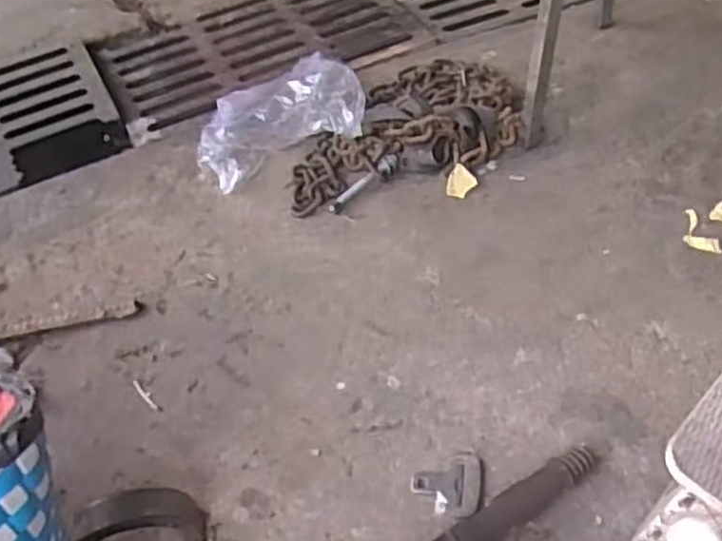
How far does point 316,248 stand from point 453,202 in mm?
221

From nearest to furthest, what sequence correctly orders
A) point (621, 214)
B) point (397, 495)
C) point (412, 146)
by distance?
point (397, 495), point (621, 214), point (412, 146)

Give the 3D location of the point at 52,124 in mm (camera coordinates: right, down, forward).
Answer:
(-548, -262, 1421)

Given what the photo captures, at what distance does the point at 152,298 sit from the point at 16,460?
0.555m

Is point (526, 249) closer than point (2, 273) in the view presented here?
Yes

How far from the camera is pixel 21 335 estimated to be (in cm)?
106.3

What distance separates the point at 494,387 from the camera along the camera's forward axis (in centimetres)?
89.8

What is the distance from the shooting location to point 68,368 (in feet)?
3.317

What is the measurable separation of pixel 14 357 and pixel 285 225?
15.89 inches

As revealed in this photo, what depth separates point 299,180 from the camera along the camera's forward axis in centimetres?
118.3

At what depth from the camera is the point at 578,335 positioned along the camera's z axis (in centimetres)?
93.2

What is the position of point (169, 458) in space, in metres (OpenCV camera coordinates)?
(-0.222, 0.222, 0.894)

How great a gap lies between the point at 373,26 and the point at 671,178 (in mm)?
712

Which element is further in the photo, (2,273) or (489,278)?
(2,273)

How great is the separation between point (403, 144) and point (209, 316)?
16.09 inches

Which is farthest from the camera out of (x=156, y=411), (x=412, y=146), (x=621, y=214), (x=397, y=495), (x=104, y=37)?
(x=104, y=37)

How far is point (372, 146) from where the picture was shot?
120.4cm

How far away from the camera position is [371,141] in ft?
3.972

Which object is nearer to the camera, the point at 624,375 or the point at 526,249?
the point at 624,375

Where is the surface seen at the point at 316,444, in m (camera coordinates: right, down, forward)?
(-0.051, 0.206, 0.876)

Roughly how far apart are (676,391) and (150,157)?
911 millimetres

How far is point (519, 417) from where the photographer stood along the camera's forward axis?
864 mm

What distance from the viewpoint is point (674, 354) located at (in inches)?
35.38
